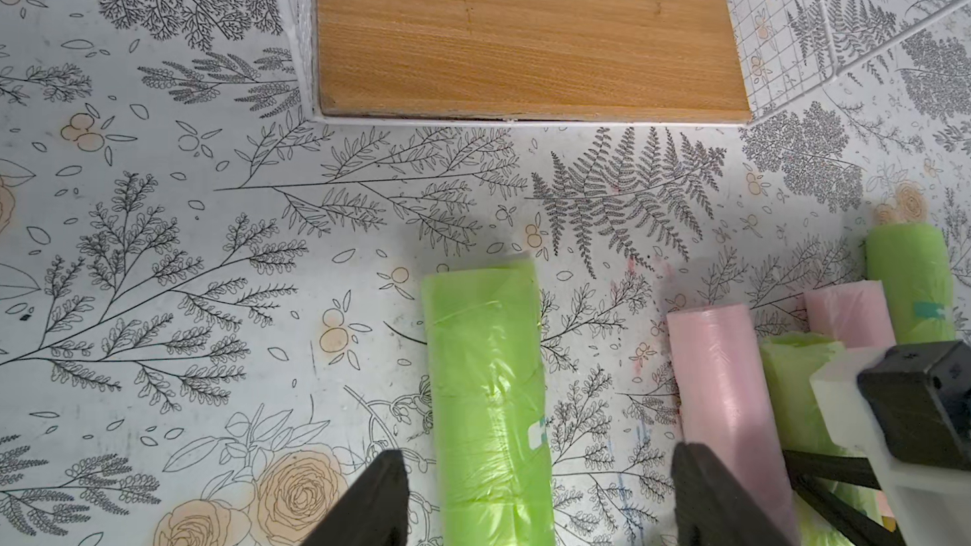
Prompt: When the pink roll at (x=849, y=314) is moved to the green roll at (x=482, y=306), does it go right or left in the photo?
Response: left

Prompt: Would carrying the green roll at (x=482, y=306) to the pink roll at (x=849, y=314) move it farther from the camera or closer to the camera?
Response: farther

